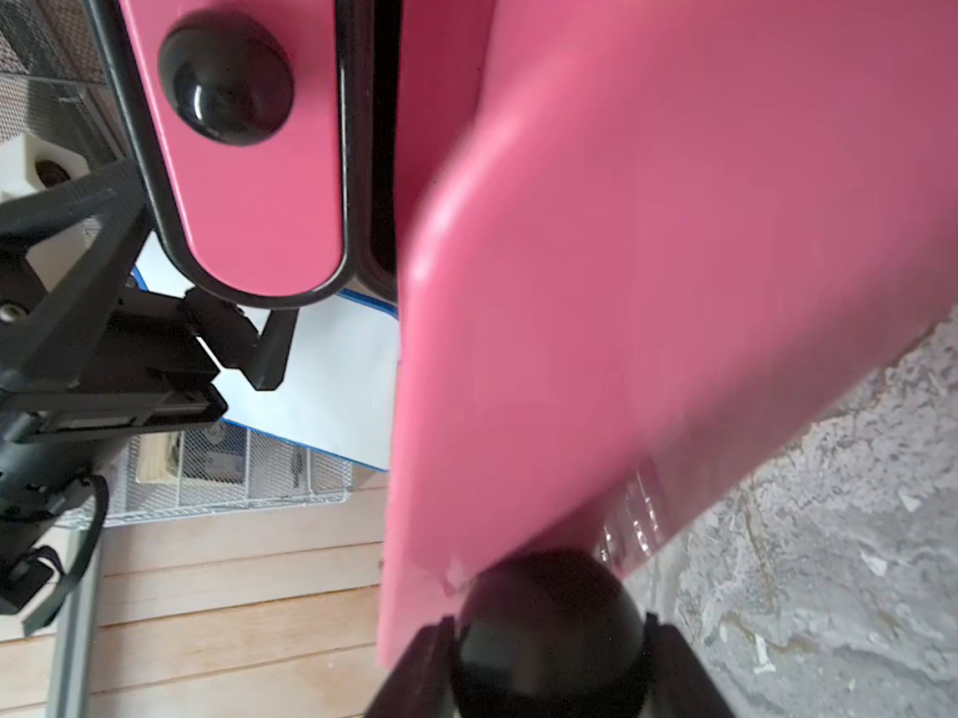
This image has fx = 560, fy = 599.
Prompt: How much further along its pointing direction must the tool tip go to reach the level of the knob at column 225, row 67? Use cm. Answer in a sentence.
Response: The fingertips would draw level with the knob at column 225, row 67 after a forward move of 7.7 cm.

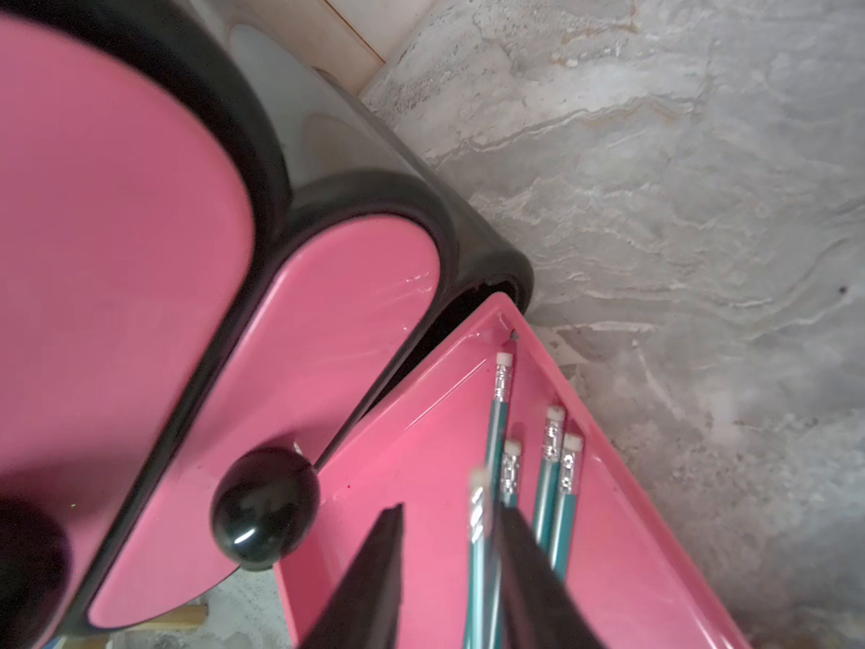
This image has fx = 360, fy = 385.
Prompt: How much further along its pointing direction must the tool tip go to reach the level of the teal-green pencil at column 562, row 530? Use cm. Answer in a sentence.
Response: The fingertips would draw level with the teal-green pencil at column 562, row 530 after a forward move of 2.6 cm.

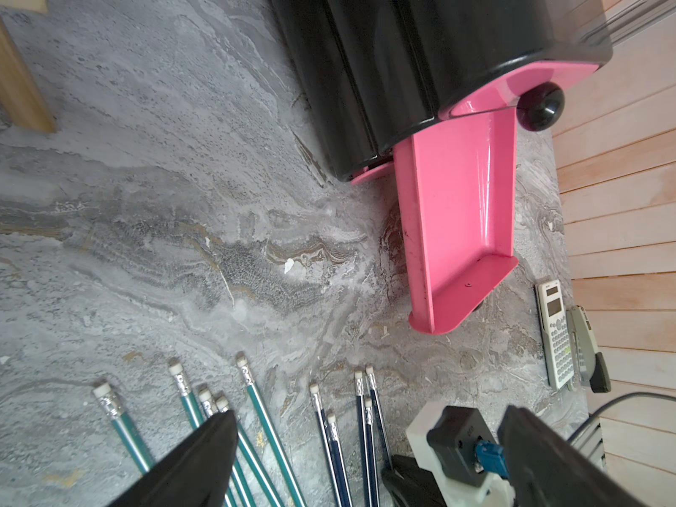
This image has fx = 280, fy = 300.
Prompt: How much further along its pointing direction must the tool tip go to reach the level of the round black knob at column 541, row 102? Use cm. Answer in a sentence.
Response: The fingertips would draw level with the round black knob at column 541, row 102 after a forward move of 16.0 cm.

